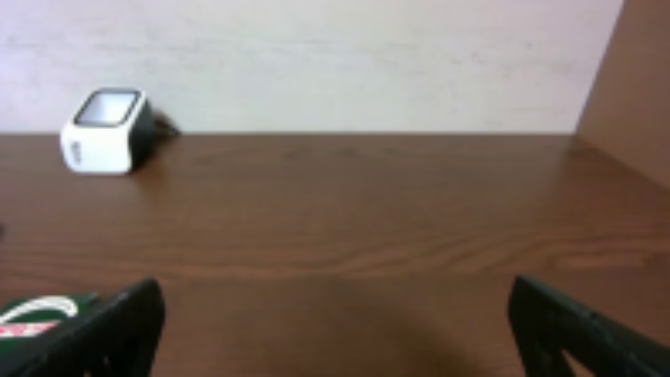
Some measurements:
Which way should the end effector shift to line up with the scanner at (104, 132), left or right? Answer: left
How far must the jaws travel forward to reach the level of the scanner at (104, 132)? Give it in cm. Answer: 33.7 cm
